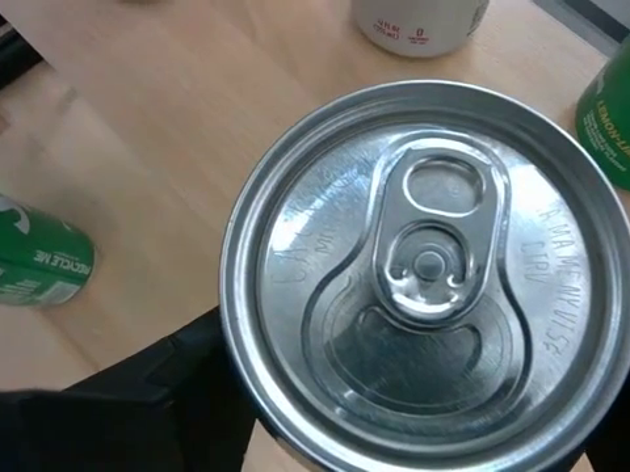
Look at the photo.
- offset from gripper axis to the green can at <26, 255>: 8.5 inches left, then 1.8 inches down
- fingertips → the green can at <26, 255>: 10.2 inches
